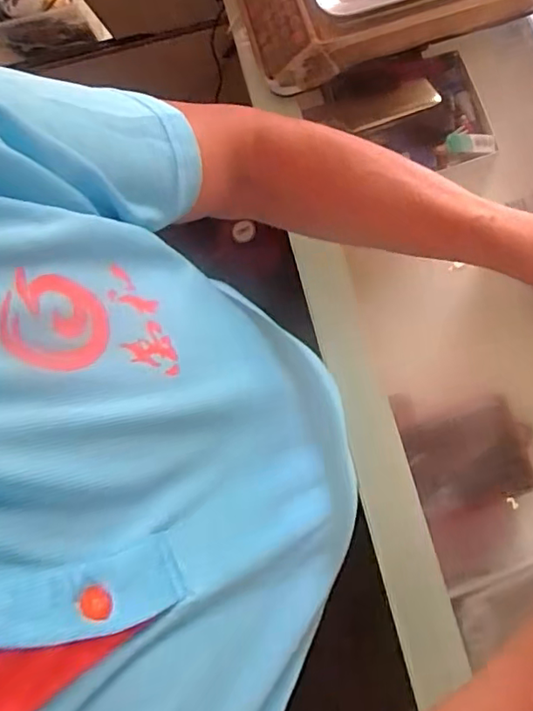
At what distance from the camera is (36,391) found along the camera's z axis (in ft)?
0.755

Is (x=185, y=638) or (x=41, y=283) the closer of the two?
(x=41, y=283)

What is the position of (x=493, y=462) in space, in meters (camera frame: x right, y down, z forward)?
(0.279, 0.123, 0.700)

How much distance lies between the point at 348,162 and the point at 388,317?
550mm

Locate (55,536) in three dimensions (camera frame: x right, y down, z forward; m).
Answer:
(-0.065, 0.053, 0.230)

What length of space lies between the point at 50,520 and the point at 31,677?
40mm

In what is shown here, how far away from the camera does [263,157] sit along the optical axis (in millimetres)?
359

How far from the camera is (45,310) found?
240 mm

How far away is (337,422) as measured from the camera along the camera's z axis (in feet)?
1.495

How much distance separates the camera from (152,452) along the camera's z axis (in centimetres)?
26.9

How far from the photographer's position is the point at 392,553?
61.4cm

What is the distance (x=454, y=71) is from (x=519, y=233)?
0.527m

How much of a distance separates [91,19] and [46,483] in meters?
0.858

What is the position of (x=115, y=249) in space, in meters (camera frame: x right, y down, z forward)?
(-0.068, -0.053, 0.277)

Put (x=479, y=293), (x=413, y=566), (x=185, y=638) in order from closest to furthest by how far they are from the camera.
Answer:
1. (x=185, y=638)
2. (x=413, y=566)
3. (x=479, y=293)

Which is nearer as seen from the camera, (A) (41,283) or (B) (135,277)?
(A) (41,283)

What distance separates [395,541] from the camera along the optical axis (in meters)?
0.621

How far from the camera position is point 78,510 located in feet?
0.777

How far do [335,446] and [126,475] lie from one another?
0.693 ft

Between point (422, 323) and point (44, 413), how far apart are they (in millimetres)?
708

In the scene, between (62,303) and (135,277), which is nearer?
(62,303)

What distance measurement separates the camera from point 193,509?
0.966 feet

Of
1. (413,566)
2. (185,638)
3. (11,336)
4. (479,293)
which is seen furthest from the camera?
(479,293)
